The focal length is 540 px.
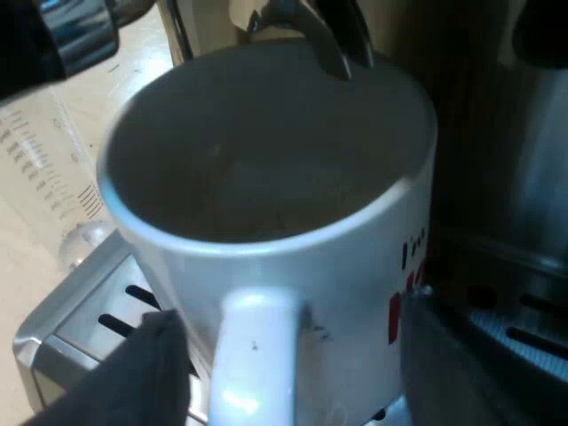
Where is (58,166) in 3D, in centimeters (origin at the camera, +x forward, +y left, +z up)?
(26.6, 11.4, 2.7)

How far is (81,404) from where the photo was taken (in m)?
0.083

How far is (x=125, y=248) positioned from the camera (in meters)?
0.245

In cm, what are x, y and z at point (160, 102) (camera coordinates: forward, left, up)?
(14.6, 3.5, 3.2)

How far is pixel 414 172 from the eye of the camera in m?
0.123

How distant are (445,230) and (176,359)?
142 mm

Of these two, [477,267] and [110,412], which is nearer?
[110,412]

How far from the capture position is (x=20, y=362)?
0.216 metres

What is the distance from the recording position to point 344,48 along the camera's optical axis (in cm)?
13.7

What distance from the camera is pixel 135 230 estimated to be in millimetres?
120

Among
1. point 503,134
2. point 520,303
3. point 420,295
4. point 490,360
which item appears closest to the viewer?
point 490,360

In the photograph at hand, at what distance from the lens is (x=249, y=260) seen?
111 millimetres

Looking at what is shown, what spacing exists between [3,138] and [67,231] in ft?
0.221

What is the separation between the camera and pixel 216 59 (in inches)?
6.23

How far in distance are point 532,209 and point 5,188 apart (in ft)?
0.784

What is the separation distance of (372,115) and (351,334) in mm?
65

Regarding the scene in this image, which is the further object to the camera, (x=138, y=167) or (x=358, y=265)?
(x=138, y=167)
